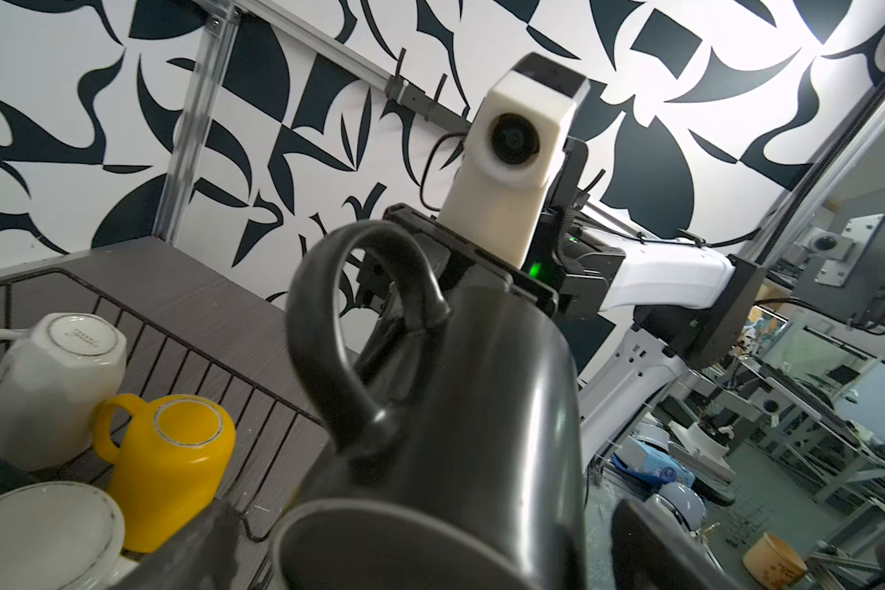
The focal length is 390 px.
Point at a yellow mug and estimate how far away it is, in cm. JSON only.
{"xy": [172, 456], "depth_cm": 29.2}
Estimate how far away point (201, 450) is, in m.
0.304
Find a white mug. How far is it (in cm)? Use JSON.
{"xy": [60, 369], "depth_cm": 29.4}
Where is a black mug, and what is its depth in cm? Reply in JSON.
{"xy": [422, 511], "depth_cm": 7.5}
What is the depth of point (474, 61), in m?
0.672
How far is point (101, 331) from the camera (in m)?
0.333
